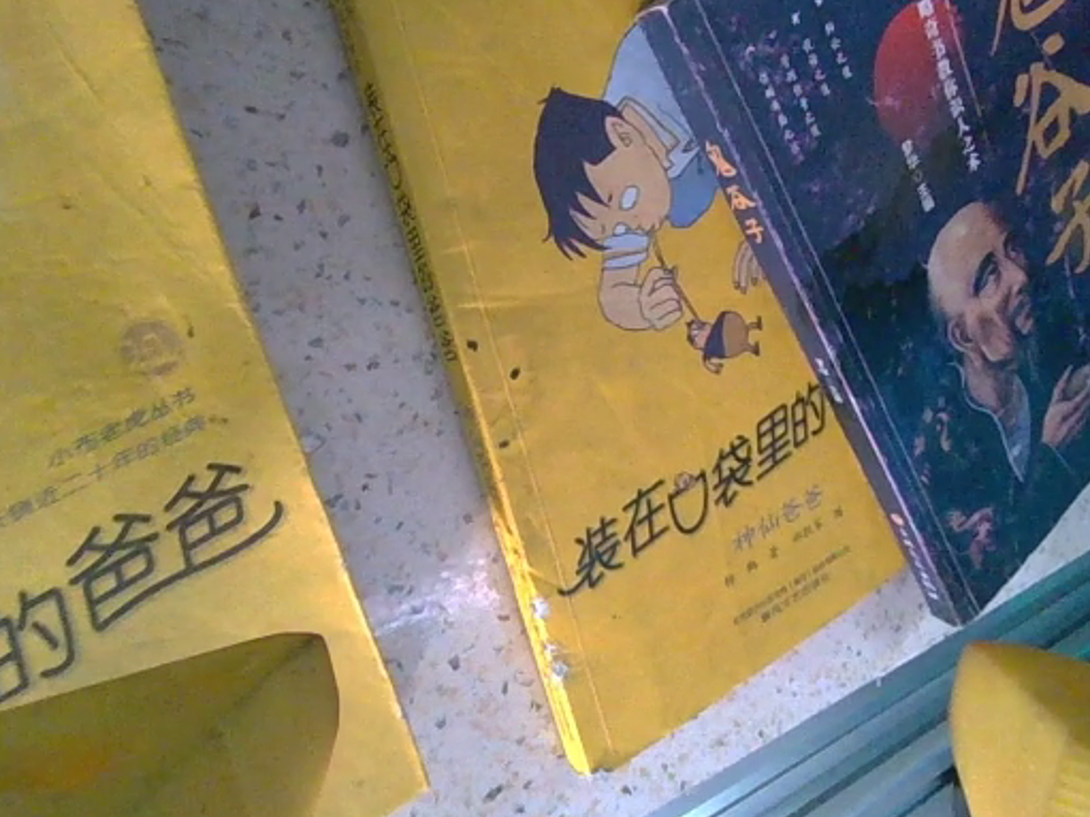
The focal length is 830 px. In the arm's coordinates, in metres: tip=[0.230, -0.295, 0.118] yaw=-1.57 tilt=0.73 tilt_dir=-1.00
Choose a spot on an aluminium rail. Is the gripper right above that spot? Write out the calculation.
Aluminium rail: at (843, 764)
Spot straight below the gripper: (350, 497)
Error right in the picture ≈ 0.164 m
Error up in the picture ≈ -0.119 m
Picture right, in the arm's axes = (cos(yaw), sin(yaw)) = (cos(-1.57), sin(-1.57)) = (0.001, -1.000)
Picture up, in the arm's axes = (-sin(yaw), cos(yaw)) = (1.000, 0.001)
Move = error right × picture right + error up × picture up = 0.164 × (0.001, -1.000) + (-0.119) × (1.000, 0.001) = (-0.119, -0.164) m
New position = tip + move = (0.230, -0.295) + (-0.119, -0.164) = (0.111, -0.459) m
Distance to move = √((-0.119)² + (-0.164)²) = 0.203 m
Lined up (within 0.02 m)? 0.203 ≥ 0.02, so no
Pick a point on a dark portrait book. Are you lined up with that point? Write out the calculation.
Dark portrait book: at (971, 229)
Spot straight below the gripper: (350, 497)
Error right in the picture ≈ 0.167 m
Error up in the picture ≈ 0.061 m
Picture right, in the arm's axes = (cos(yaw), sin(yaw)) = (cos(-1.57), sin(-1.57)) = (0.001, -1.000)
Picture up, in the arm's axes = (-sin(yaw), cos(yaw)) = (1.000, 0.001)
Move = error right × picture right + error up × picture up = 0.167 × (0.001, -1.000) + 0.061 × (1.000, 0.001) = (0.061, -0.167) m
New position = tip + move = (0.230, -0.295) + (0.061, -0.167) = (0.291, -0.462) m
Distance to move = √(0.061² + (-0.167)²) = 0.178 m
Lined up (within 0.02 m)? 0.178 ≥ 0.02, so no
